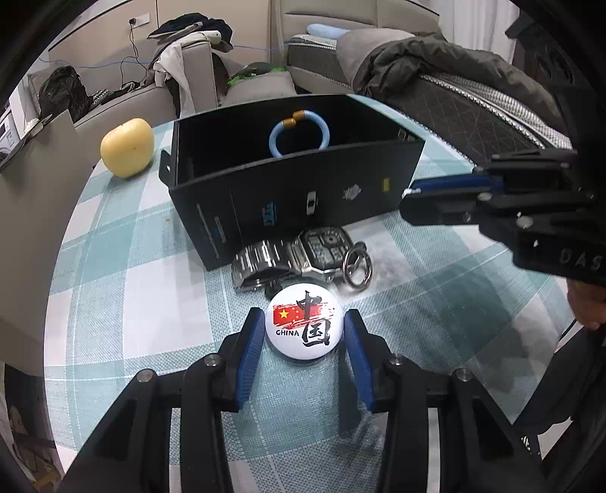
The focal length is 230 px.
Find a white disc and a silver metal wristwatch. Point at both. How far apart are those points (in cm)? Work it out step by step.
White disc: pixel (303, 317), depth ≈ 12.0 cm
Silver metal wristwatch: pixel (322, 254), depth ≈ 15.0 cm
Gap in the image plane ≈ 3.6 cm
Depth gap = 15.0 - 12.0 = 3.0 cm
Straight-line distance = sqrt(gap in the image plane^2 + depth gap^2) = sqrt(3.6^2 + 3.0^2) = 4.7 cm
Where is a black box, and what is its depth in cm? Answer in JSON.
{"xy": [234, 195], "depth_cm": 11.7}
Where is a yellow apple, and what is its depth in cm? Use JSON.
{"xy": [127, 148], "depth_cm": 18.8}
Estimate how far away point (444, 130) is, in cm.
53.5
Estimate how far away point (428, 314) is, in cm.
14.1
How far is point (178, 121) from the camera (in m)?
0.155
